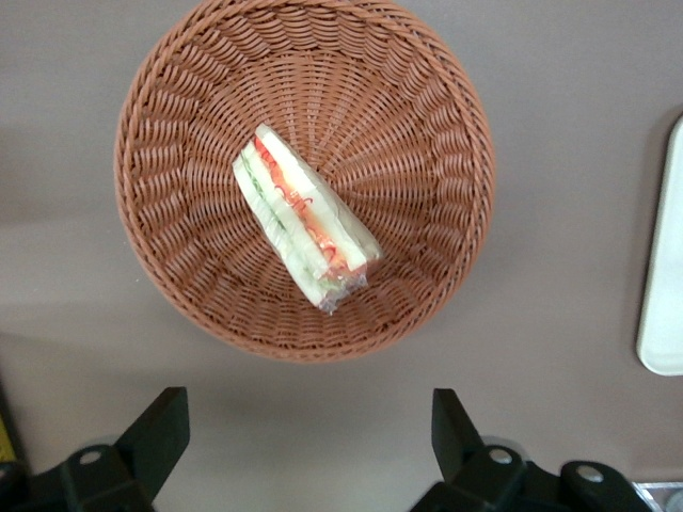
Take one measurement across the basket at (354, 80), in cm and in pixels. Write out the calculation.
Real span ≈ 28.8 cm
Edges: (115, 181), (493, 181)
Span in the image = 493 - 115 = 378 px
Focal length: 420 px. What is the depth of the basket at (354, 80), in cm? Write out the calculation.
Distance = focal length · real span / span in the image = 420 · 28.8 / 378 = 32.0 cm
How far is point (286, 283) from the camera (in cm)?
38.5
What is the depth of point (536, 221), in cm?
37.9
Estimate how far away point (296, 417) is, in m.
0.45
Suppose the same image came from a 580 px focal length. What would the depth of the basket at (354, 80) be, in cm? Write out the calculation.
Distance = focal length · real span / span in the image = 580 · 28.8 / 378 = 44.2 cm
